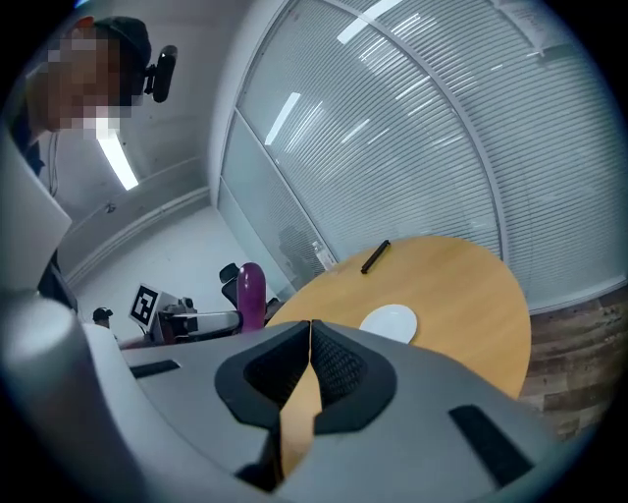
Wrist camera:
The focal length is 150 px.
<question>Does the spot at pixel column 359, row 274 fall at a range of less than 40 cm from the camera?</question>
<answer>No.</answer>
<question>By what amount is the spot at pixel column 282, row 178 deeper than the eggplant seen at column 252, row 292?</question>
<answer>89.5 cm.</answer>
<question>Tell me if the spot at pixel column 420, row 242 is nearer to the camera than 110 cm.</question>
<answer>Yes.</answer>
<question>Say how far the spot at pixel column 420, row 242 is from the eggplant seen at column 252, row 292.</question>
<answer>71.1 cm.</answer>
